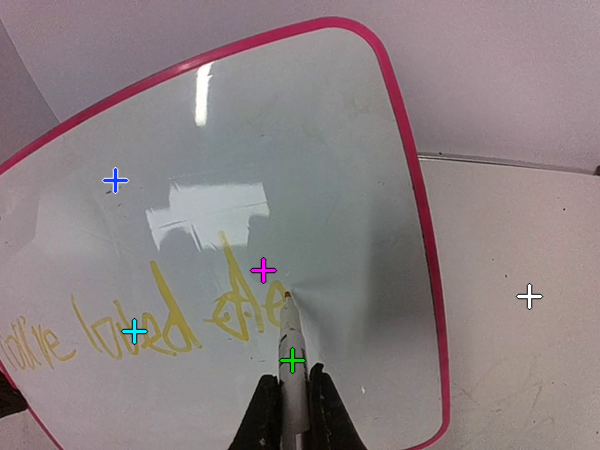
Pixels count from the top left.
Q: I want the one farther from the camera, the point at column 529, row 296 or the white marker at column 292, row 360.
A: The point at column 529, row 296
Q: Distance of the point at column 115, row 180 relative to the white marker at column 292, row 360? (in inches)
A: About 4.8 in
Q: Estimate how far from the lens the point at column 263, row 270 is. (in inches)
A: About 6.2 in
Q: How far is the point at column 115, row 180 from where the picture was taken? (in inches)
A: About 5.8 in
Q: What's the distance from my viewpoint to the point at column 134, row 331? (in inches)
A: About 6.5 in
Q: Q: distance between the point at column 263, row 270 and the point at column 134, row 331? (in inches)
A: About 3.5 in
